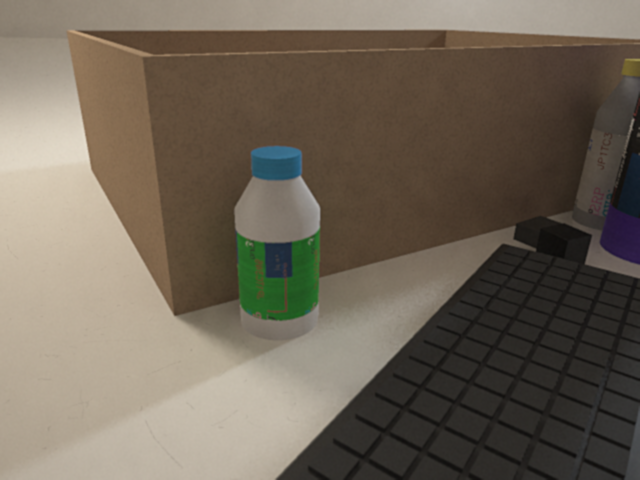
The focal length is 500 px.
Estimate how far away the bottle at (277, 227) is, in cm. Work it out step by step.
Actual span ≈ 12.2 cm
Edge pixels: (277, 146), (277, 339)
Span in pixels = 339 - 146 = 193 px
Depth = focal length · actual span / span in pixels = 500 · 12.2 / 193 = 31.6 cm
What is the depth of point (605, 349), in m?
0.295
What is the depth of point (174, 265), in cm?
33.5
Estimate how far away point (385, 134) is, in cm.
38.3
